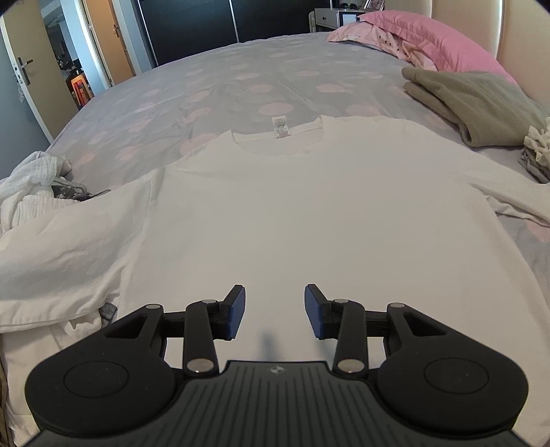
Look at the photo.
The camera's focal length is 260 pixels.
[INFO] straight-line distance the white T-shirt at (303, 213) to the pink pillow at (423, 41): 86.1 cm
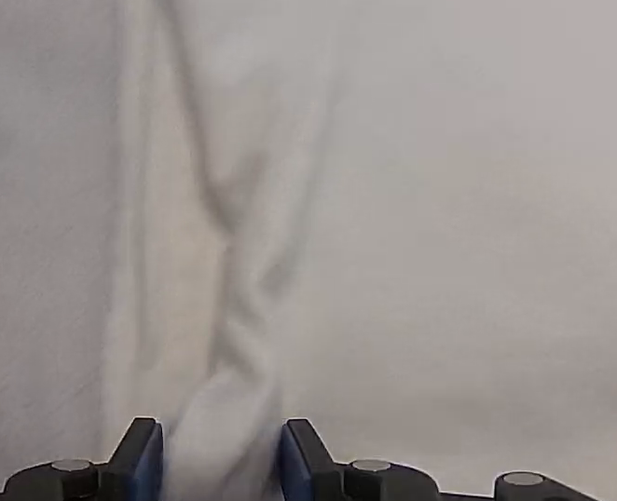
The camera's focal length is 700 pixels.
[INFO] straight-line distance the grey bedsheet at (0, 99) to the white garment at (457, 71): 13.6 cm
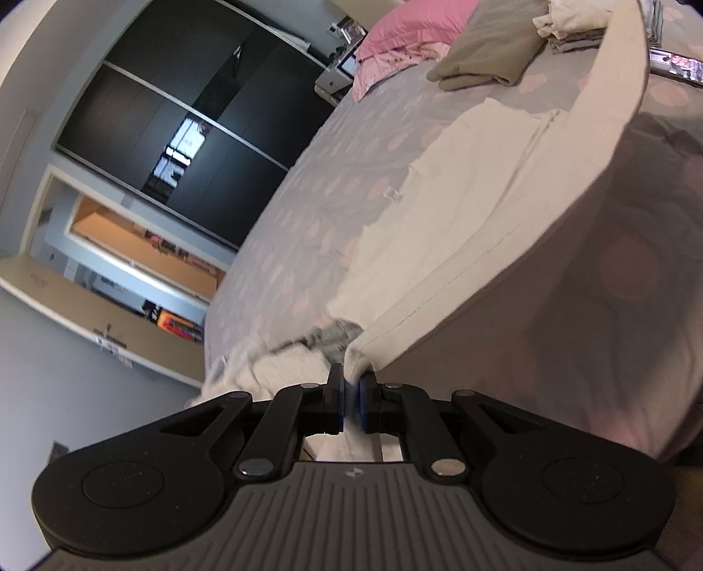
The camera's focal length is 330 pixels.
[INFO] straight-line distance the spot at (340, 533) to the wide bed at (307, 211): 104.6 cm
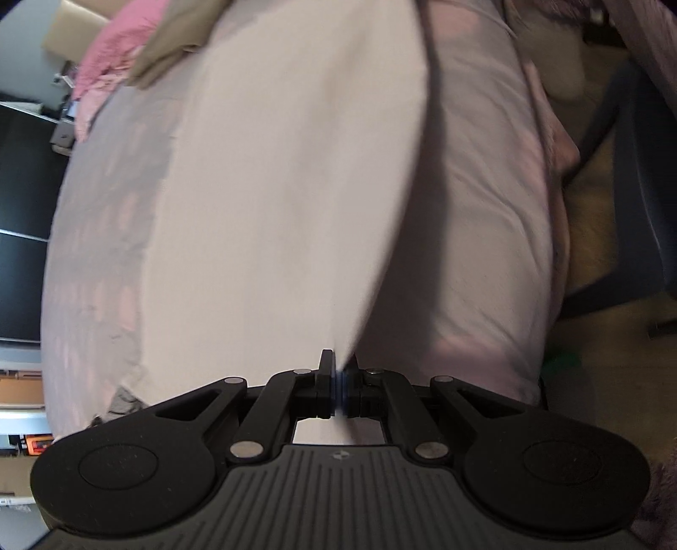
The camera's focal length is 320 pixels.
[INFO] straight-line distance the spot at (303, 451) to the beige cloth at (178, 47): 65.1 cm
